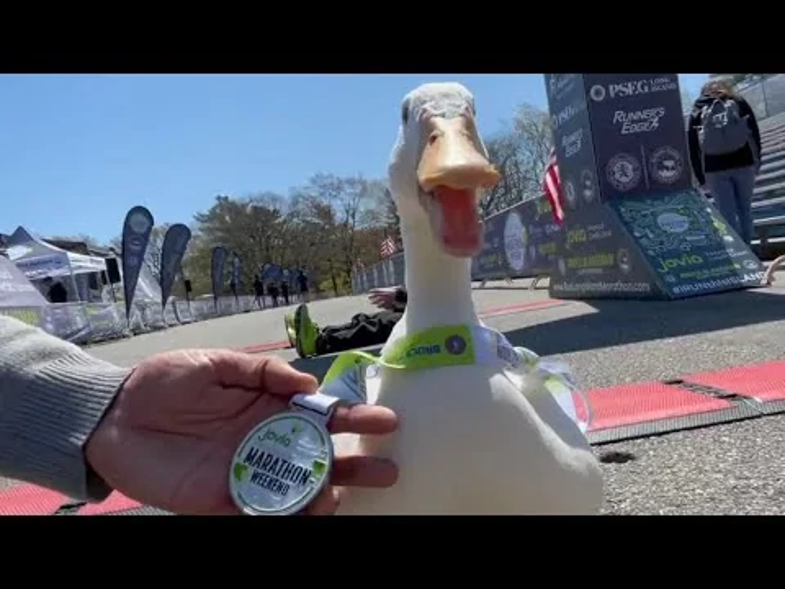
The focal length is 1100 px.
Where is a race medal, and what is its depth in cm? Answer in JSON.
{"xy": [285, 458], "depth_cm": 75.6}
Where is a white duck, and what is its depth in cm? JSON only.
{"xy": [466, 401], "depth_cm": 79.0}
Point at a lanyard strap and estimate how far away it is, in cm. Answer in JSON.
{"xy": [455, 355], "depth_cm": 81.8}
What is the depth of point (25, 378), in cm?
78.7
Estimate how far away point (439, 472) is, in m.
0.771
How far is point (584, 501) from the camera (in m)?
0.804
